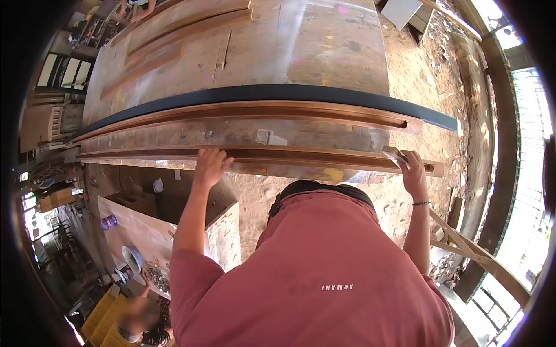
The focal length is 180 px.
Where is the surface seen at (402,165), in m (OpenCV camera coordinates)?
(0.357, -0.041, 0.455)

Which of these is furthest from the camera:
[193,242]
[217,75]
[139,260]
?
[139,260]

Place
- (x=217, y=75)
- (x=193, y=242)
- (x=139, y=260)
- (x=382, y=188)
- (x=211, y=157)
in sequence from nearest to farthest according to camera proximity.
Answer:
(x=193, y=242) < (x=211, y=157) < (x=217, y=75) < (x=139, y=260) < (x=382, y=188)

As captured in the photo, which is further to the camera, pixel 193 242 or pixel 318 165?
pixel 318 165

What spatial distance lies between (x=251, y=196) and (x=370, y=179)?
1.120 metres

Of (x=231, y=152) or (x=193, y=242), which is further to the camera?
(x=231, y=152)

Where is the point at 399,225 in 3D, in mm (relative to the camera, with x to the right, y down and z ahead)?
(1071, 433, 1380)

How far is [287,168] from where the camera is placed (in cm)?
62.2

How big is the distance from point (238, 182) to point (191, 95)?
97.5 centimetres

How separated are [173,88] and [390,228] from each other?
1926 mm

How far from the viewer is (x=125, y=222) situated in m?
0.896

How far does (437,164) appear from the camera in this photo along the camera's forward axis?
515 mm

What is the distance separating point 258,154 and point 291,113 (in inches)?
7.23

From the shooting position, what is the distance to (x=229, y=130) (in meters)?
0.626

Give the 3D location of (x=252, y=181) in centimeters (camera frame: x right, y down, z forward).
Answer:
(-28.0, 2.2, 150.9)

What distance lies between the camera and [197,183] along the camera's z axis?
0.506 meters

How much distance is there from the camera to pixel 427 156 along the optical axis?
3.845ft

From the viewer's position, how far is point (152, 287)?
3.059ft

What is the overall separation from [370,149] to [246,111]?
46.4 cm

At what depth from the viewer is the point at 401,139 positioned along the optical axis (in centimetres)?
123.2

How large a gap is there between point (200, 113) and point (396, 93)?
57.36 inches

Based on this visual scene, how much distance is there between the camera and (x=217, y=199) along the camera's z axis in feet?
5.038

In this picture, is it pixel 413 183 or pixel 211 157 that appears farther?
pixel 211 157
